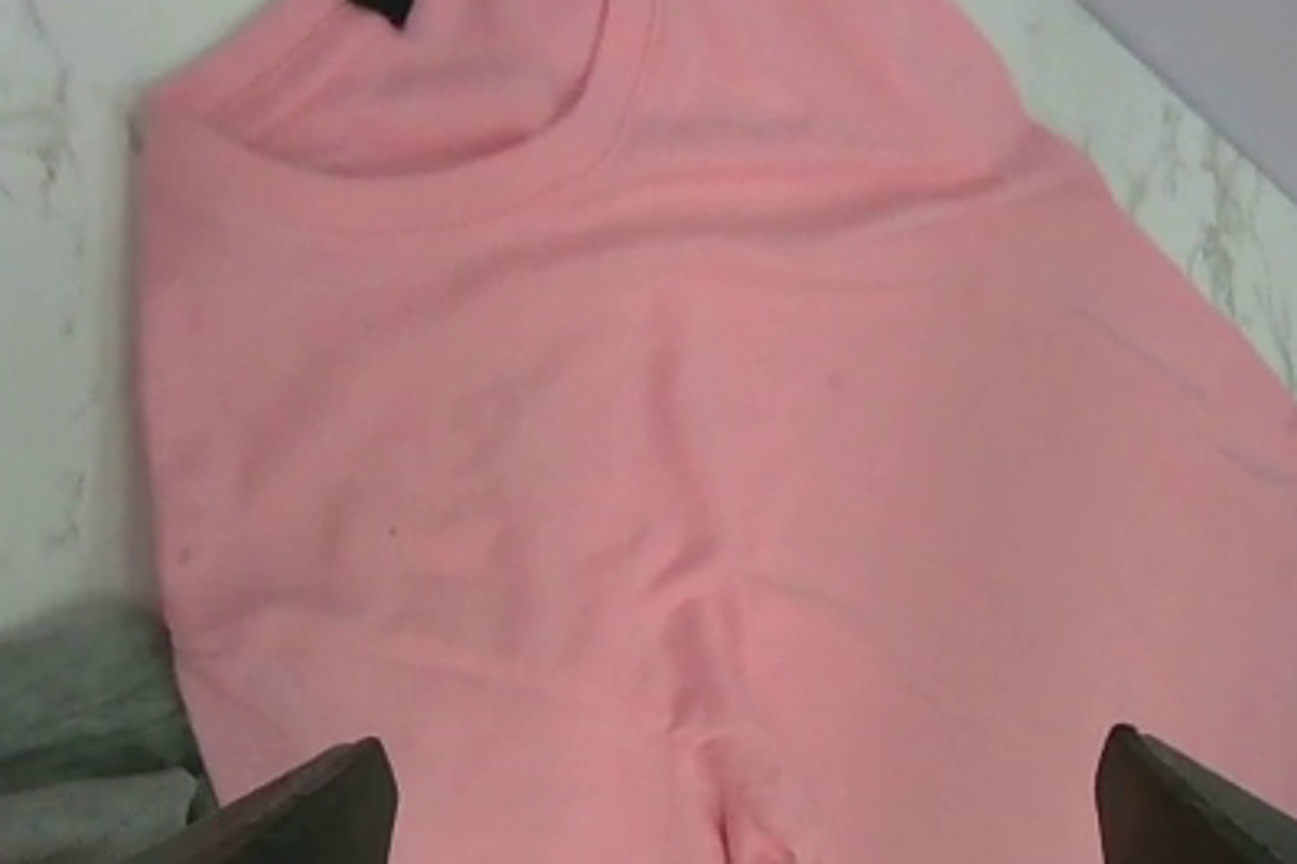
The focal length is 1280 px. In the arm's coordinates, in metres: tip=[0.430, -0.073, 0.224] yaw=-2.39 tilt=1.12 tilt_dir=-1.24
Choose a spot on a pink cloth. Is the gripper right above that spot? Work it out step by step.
Pink cloth: pixel (692, 432)
Spot straight below the gripper: (211, 743)
Gap right in the picture ≈ 0.147 m
Gap up in the picture ≈ 0.096 m
Picture right, in the arm's axes = (cos(yaw), sin(yaw)) = (cos(-2.39), sin(-2.39)) = (-0.731, -0.683)
Picture up, in the arm's axes = (-sin(yaw), cos(yaw)) = (0.683, -0.731)
Move = gap right * picture right + gap up * picture up = 0.147 * (-0.731, -0.683) + 0.096 * (0.683, -0.731) = (-0.042, -0.171) m
New position = tip + move = (0.430, -0.073) + (-0.042, -0.171) = (0.388, -0.244) m
Distance to move = sqrt((-0.042)^2 + (-0.171)^2) = 0.176 m
Lined up (within 0.02 m)? 0.176 >= 0.02, so no
